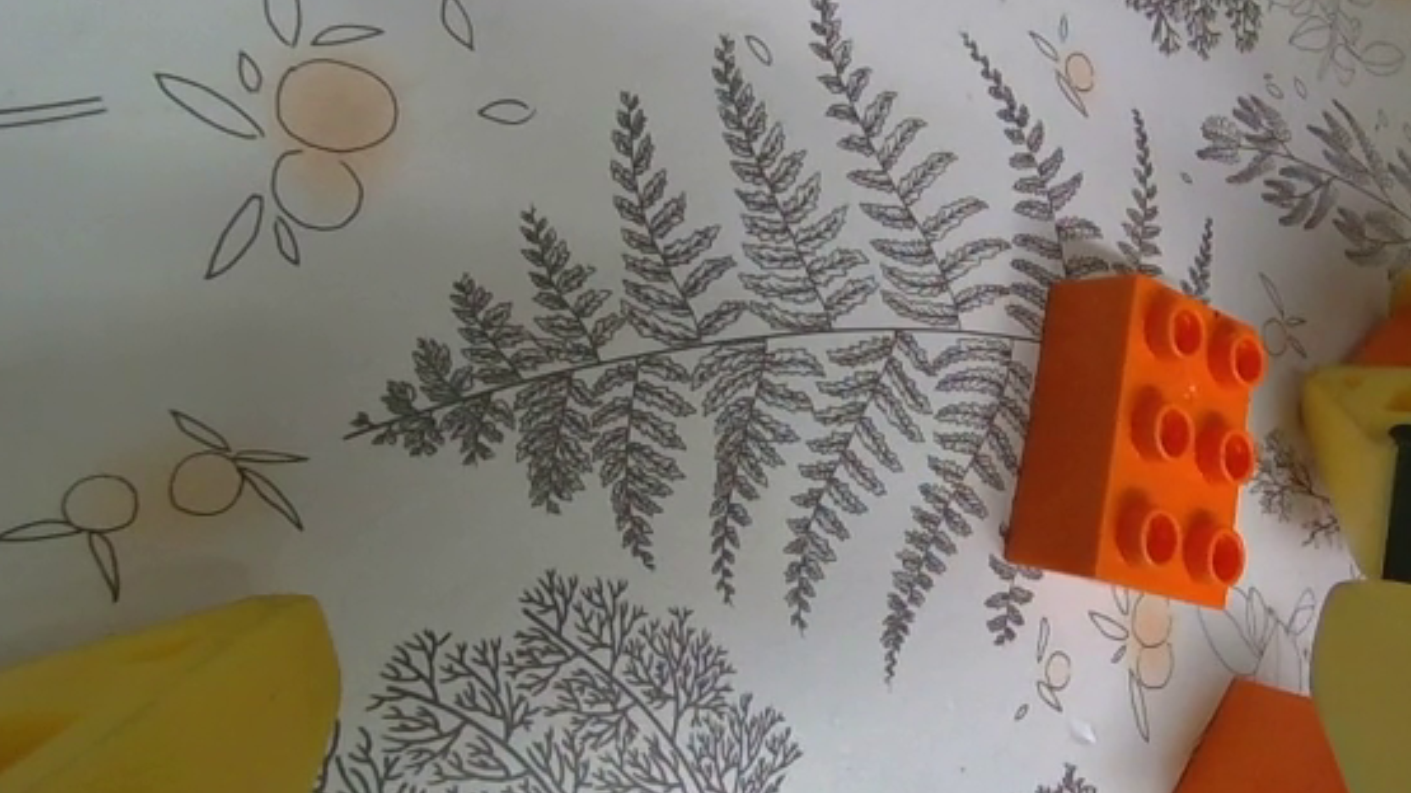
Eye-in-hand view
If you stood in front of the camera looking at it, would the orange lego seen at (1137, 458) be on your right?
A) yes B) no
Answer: B
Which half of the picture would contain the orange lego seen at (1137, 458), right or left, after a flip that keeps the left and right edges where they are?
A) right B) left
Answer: A
